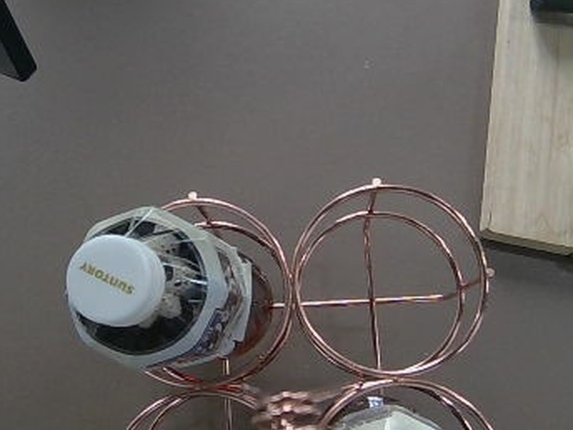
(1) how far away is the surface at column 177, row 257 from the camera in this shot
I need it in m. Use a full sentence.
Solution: In this image, the depth of the surface at column 177, row 257 is roughly 0.315 metres.
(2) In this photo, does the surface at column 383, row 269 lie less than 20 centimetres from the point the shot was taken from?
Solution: no
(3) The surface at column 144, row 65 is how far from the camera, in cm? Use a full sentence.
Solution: From where the picture was taken, the surface at column 144, row 65 is about 53.2 centimetres away.
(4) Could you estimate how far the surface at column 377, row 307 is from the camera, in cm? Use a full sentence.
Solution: The range from the camera to the surface at column 377, row 307 is 49.7 centimetres.
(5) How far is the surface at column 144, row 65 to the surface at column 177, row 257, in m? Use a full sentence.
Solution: The distance of the surface at column 144, row 65 from the surface at column 177, row 257 is about 0.254 metres.
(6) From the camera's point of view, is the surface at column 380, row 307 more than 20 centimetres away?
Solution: yes
